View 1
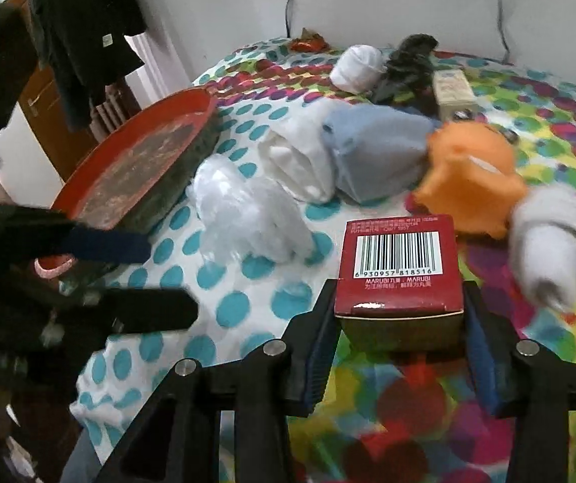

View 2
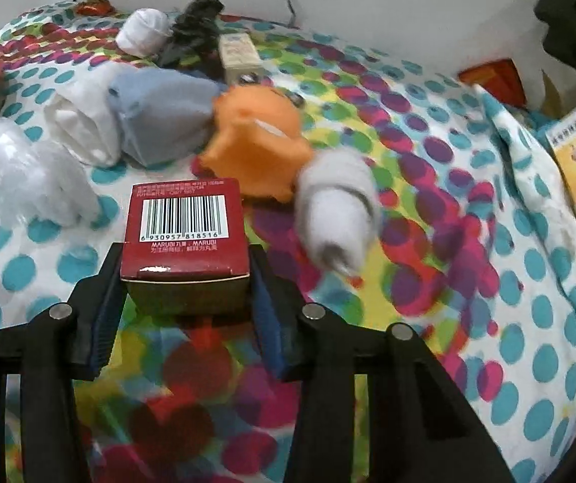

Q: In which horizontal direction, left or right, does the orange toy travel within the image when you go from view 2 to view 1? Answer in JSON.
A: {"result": "right"}
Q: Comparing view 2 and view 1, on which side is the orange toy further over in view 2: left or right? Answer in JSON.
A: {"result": "left"}
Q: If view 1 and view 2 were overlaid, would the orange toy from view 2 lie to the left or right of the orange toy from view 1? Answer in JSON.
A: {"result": "left"}
